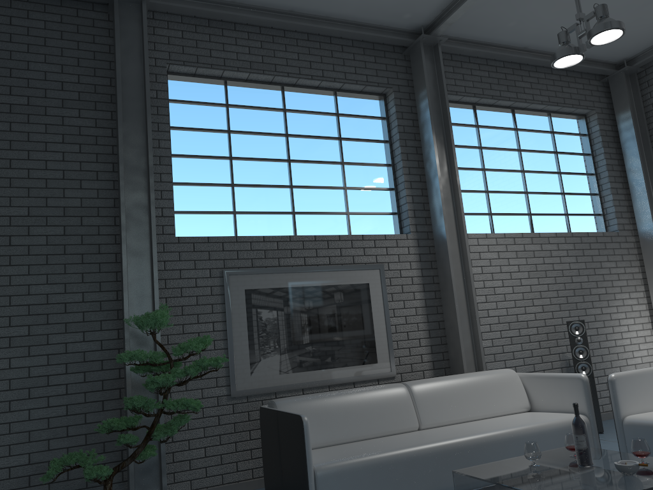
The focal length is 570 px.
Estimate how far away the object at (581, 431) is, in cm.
296.3
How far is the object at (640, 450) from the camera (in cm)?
288.2
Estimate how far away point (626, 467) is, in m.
2.661
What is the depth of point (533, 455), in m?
3.001
